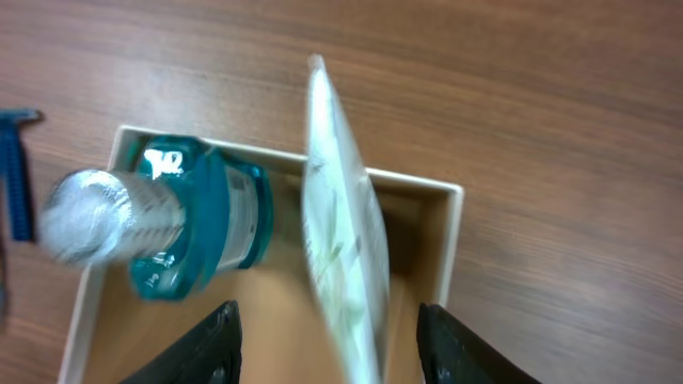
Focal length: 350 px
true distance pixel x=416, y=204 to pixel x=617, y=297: 0.169 m
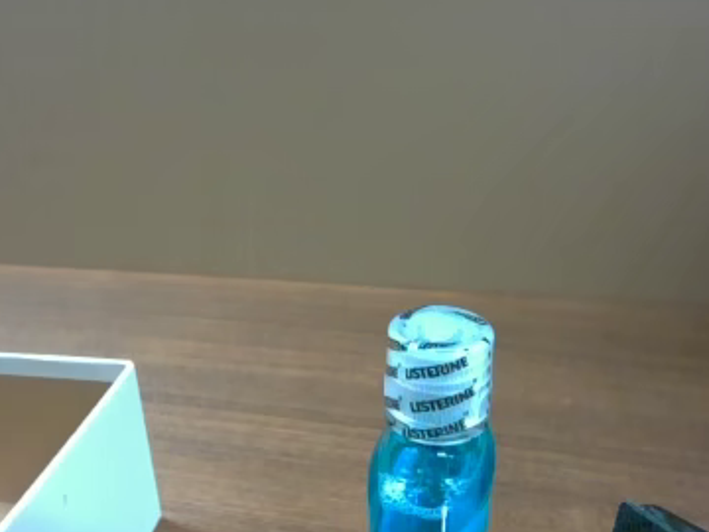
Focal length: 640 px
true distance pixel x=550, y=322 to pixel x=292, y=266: 0.251 m
